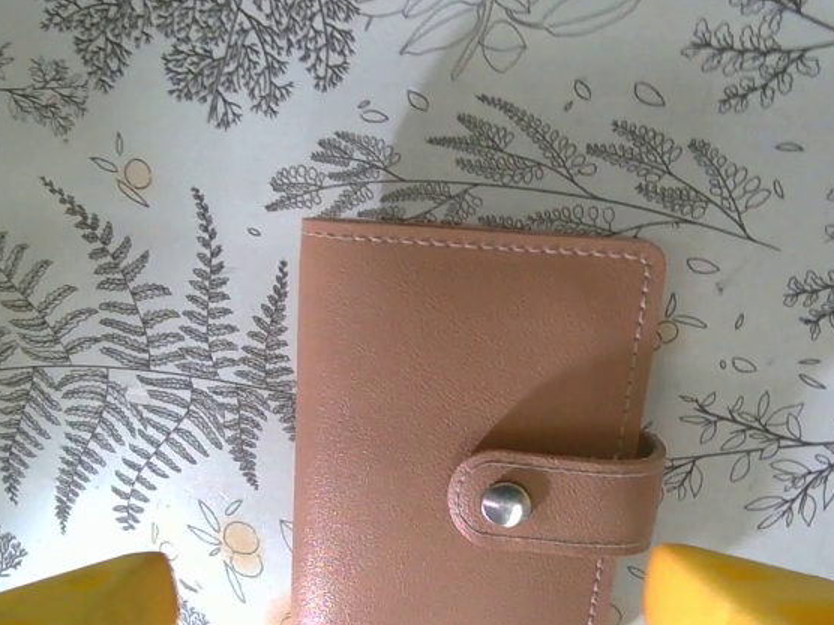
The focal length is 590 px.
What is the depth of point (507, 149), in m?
0.126
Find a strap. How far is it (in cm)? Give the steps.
Position in the image: (594, 505)
Edge pixels: (450, 515), (658, 491)
Size in pixels = sqrt((658 - 450)^2 + (515 - 491)^2) = 209 px
Actual size: about 4.2 cm
Depth = focal length * actual size / size in pixels = 590 * 4.2 / 209 = 11.9 cm
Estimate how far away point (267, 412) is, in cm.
15.3
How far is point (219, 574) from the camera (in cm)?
16.8
